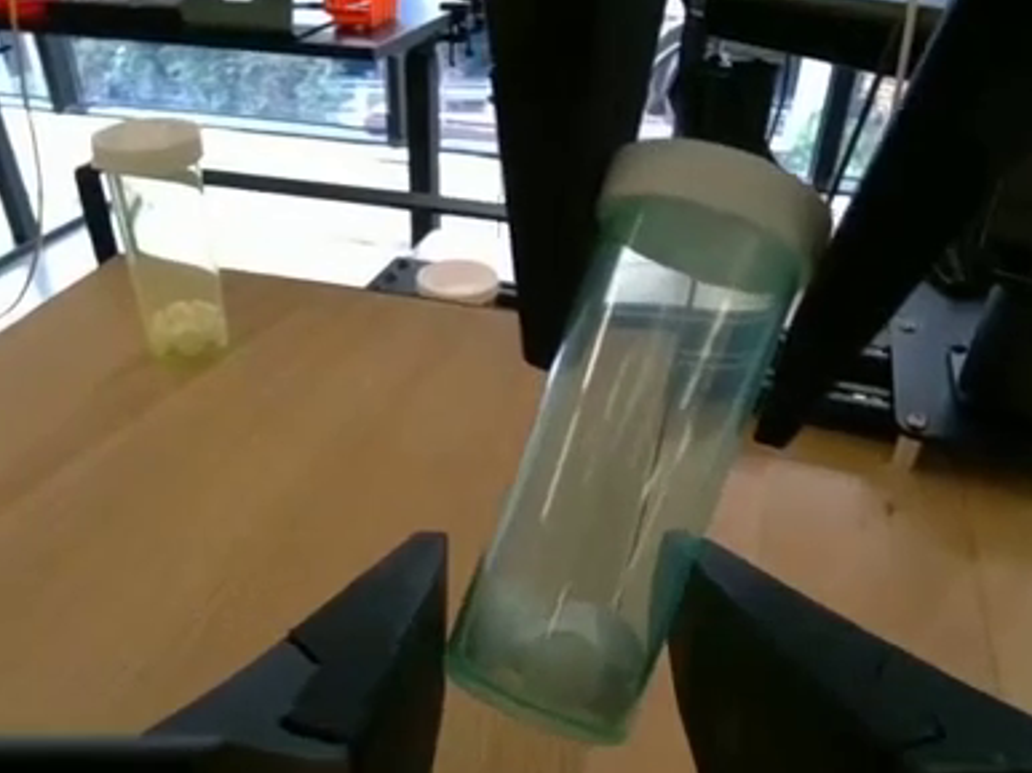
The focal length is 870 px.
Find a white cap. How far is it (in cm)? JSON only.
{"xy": [145, 148], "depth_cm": 21.5}
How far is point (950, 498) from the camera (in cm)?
43.5
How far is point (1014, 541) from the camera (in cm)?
40.9
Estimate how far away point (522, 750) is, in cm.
14.6
